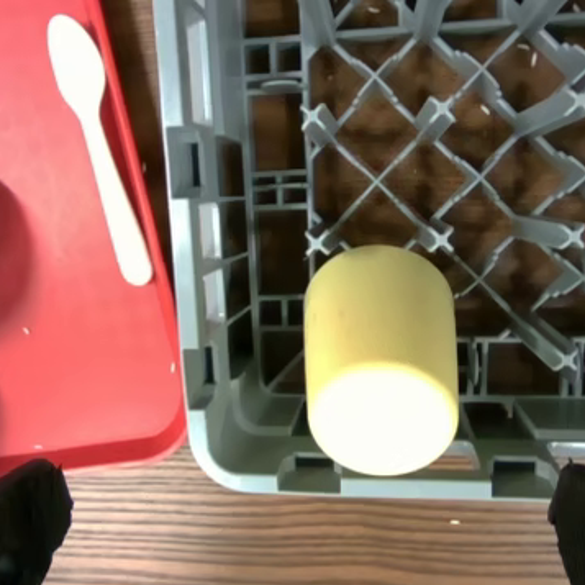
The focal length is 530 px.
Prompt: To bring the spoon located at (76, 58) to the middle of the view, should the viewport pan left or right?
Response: left

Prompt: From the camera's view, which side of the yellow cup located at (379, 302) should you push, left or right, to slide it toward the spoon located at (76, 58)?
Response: right

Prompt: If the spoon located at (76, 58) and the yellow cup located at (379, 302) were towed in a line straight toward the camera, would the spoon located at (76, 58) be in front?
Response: no

